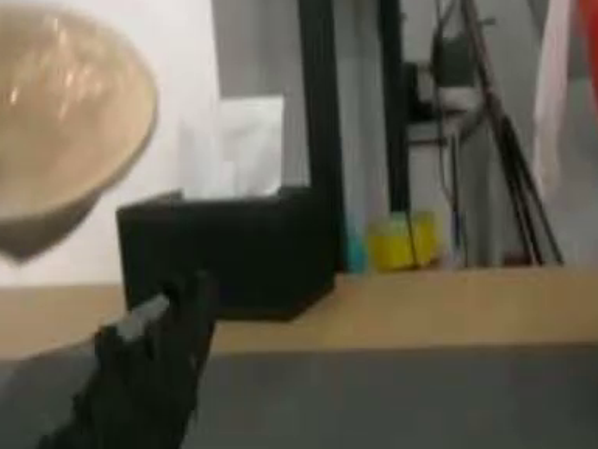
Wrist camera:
(1) Please report the distance between the lens and the spot at pixel <320, 75>.
Solution: 108.3 centimeters
(2) Say how far the spot at pixel <243, 191> is from the spot at pixel <452, 151>.
Solution: 133.9 centimeters
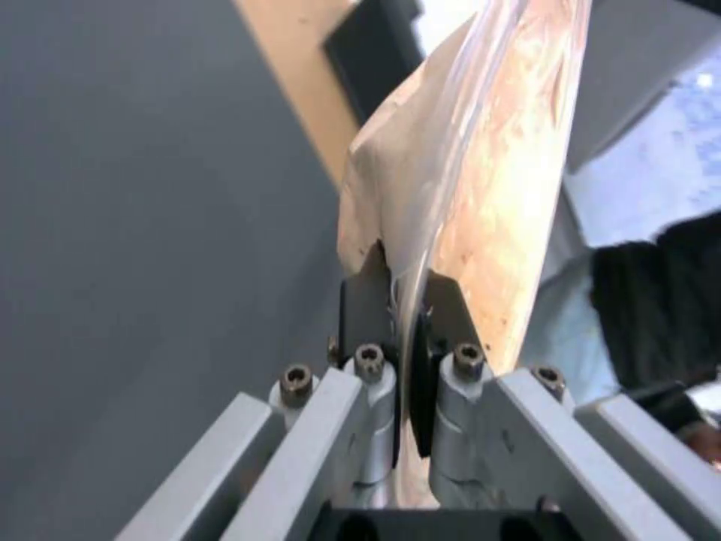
(3) Please report the distance between the lens and the spot at pixel <656, 74>.
Solution: 124.3 centimeters
(4) Say how far the spot at pixel <572, 305> is from the spot at pixel <57, 324>.
Solution: 118.5 centimeters
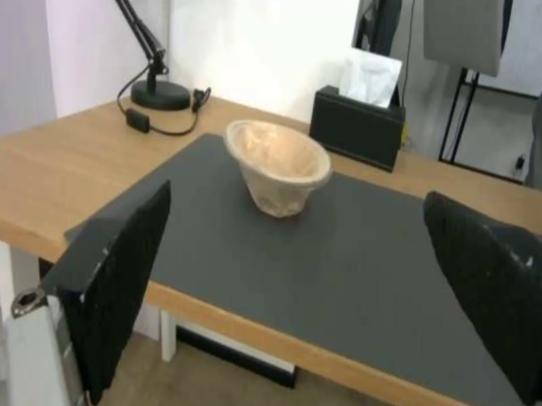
(5) Please report the distance between the lens and the spot at pixel <241, 378>.
Solution: 126.5 centimeters
(6) Say how far the spot at pixel <520, 381> is from the spot at pixel <392, 319>.
Solution: 28.7 centimeters
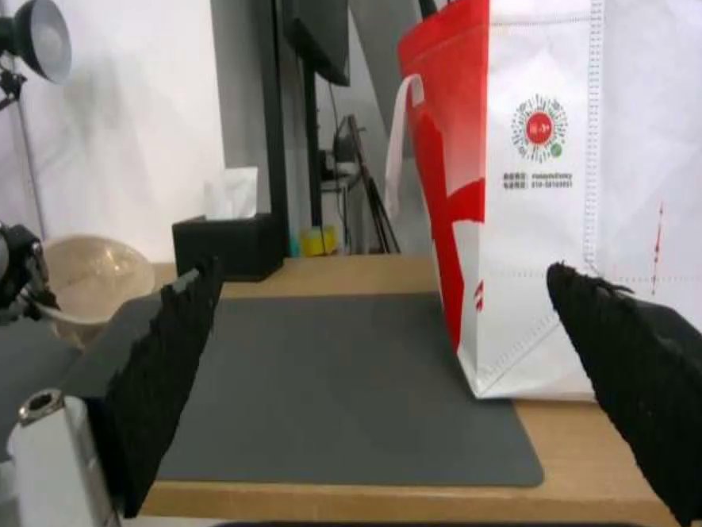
(7) Please report the distance between the lens and the takeout bag at <604, 224>.
Solution: 34.4 centimeters
(8) Say how far the takeout bag at <604, 224> is from the spot at pixel <649, 463>.
Solution: 30.8 centimeters
